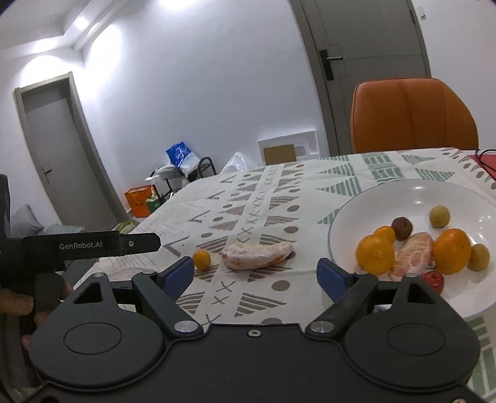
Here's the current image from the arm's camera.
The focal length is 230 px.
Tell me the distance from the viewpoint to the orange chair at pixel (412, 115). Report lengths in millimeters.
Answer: It's roughly 592 mm from the lens.
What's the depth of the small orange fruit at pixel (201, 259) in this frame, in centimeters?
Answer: Depth: 27.7 cm.
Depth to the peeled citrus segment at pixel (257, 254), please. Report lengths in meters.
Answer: It's roughly 0.254 m from the lens.
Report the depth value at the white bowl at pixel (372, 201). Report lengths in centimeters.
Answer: That's 25.3 cm.
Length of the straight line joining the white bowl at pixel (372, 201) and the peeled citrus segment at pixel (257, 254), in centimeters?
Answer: roughly 15.0 cm
